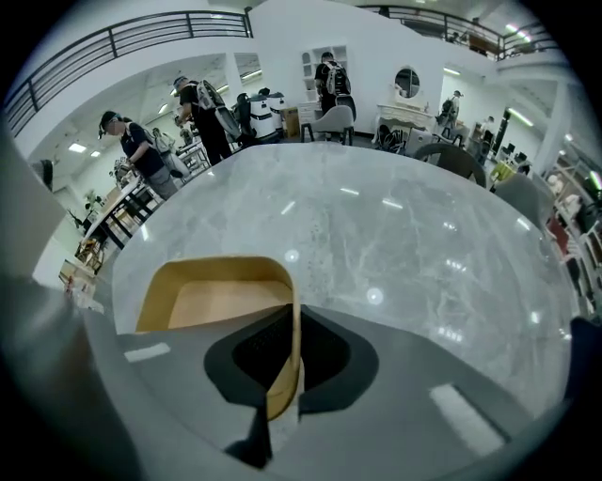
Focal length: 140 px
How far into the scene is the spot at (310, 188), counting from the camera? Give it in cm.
25.3 cm.
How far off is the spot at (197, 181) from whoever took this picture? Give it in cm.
36.8 cm.
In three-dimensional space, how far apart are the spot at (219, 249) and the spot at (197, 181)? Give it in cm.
31.3 cm.
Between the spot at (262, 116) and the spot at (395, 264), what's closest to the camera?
The spot at (395, 264).
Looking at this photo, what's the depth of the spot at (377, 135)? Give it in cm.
203.9 cm.
